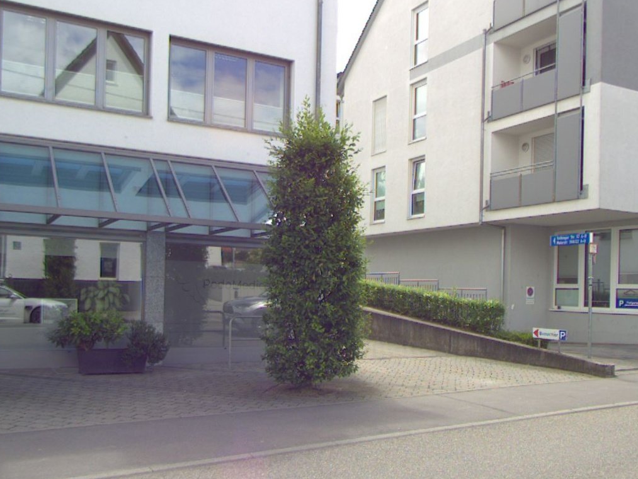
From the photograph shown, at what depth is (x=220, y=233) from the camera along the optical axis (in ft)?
40.0

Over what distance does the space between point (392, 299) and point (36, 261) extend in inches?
507

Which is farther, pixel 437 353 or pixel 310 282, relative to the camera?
pixel 437 353

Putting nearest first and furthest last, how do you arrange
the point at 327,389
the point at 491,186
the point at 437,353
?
the point at 327,389 < the point at 437,353 < the point at 491,186

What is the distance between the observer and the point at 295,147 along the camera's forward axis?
919 centimetres

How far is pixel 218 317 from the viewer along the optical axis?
40.0 feet

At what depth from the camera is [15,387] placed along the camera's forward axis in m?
7.88

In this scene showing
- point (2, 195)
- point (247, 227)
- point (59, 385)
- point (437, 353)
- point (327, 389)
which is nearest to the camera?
point (59, 385)

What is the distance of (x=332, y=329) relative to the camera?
9472 mm

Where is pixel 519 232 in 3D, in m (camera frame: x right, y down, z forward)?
(6.87, -0.19, 22.16)

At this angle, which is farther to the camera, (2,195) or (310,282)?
(2,195)

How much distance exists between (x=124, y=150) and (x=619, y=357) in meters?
11.4

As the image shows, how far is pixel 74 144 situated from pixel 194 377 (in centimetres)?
454

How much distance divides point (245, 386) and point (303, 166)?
3253mm

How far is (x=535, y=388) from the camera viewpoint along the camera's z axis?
9814 mm

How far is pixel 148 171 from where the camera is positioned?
11.5 metres

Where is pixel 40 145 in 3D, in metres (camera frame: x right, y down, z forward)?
(-4.79, -1.57, 10.39)

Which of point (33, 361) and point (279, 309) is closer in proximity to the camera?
point (279, 309)

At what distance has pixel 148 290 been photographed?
11230mm

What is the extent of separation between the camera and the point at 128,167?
11145 mm

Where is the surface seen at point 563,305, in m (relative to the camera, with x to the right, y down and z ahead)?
(8.22, 2.17, 21.69)

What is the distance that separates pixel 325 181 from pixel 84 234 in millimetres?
4587

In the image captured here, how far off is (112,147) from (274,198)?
149 inches
